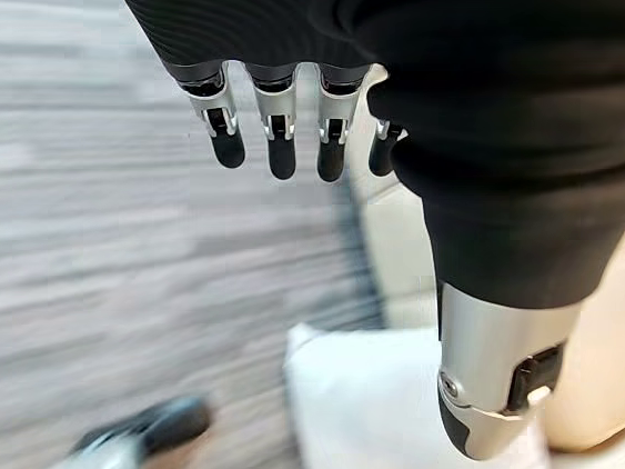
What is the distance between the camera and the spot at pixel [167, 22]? About 7.9 centimeters.
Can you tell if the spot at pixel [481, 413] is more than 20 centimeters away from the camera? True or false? False.
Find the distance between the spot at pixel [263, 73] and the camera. About 11.9 centimeters.
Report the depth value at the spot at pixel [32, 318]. About 47.4 centimeters.
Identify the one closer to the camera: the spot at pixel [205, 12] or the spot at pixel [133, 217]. The spot at pixel [205, 12].
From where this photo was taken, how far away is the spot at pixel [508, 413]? About 7.9 centimeters.
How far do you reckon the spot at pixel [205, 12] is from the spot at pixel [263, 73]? About 4.6 centimeters.
